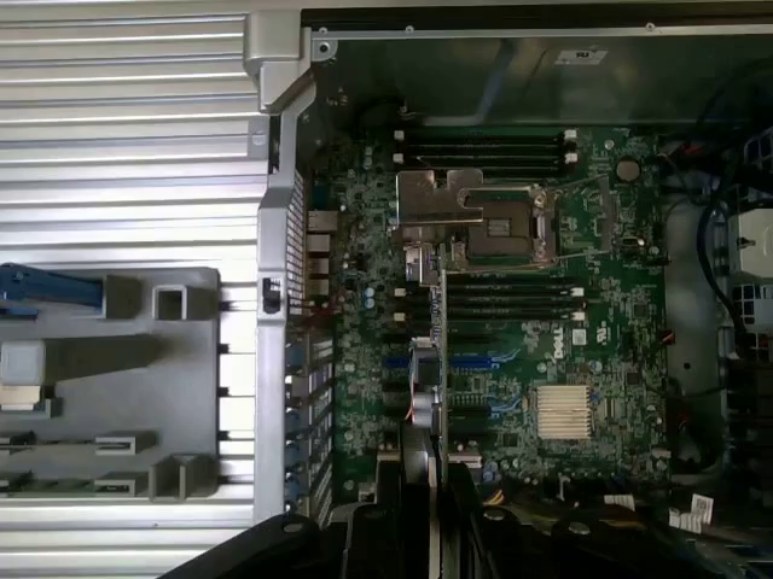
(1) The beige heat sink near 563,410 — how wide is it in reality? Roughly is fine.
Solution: That'd be about 4 cm.
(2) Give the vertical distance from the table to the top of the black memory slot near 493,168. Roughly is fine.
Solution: Its top is 2 cm up.
